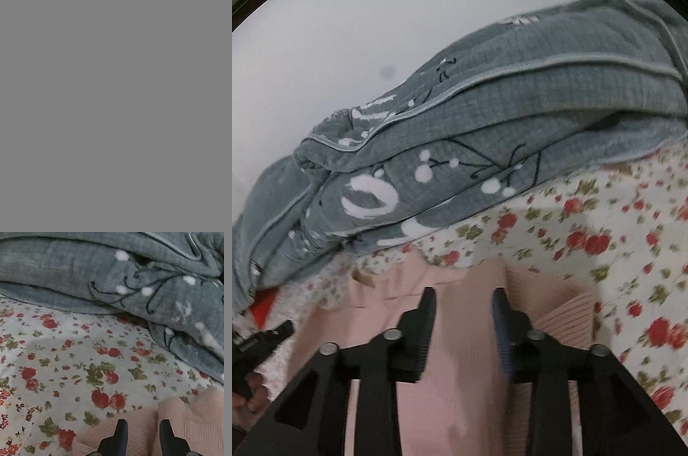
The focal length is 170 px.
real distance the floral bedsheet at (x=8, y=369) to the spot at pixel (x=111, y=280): 7 in
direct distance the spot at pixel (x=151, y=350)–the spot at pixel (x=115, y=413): 5 in
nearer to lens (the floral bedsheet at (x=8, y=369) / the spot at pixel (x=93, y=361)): The floral bedsheet at (x=8, y=369)
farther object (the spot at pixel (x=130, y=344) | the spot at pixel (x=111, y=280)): The spot at pixel (x=130, y=344)
